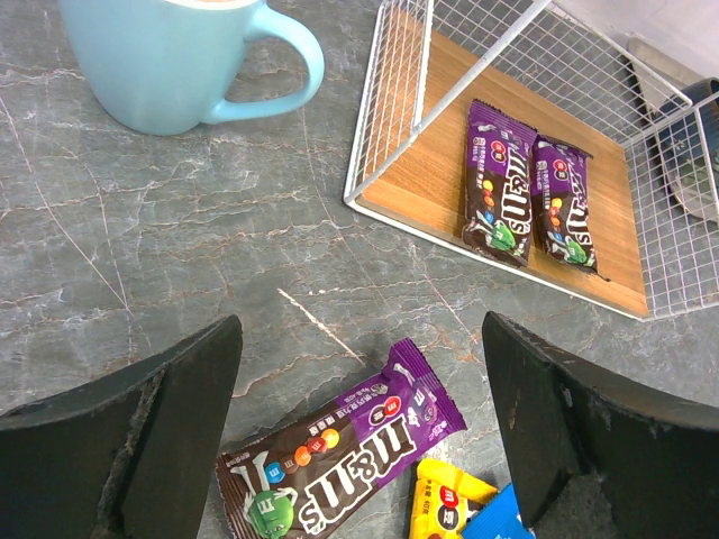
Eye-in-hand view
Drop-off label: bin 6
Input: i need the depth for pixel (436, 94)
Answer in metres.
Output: In this image, the depth of pixel (436, 94) is roughly 0.344m.
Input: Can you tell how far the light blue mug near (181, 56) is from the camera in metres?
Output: The light blue mug near (181, 56) sits 0.182m from the camera.
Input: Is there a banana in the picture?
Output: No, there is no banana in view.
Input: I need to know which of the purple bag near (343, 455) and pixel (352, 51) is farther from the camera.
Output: Ranking the purple bag near (343, 455) and pixel (352, 51) by depth, the farther comes out as pixel (352, 51).
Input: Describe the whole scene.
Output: A light blue mug stands at the top left of a grey marbled surface, and a white wire basket with a wooden base at the top right holds two brown and purple candy packets. Another brown and purple packet lies near the bottom, beside a yellow packet and something blue. Two dark gripper fingers reach in from the lower corners.
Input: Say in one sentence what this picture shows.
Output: A gripper with two dark fingers is above a grey marbled surface holding candy packets, a light blue mug and a white wire basket.
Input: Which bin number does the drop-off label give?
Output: Bin 6
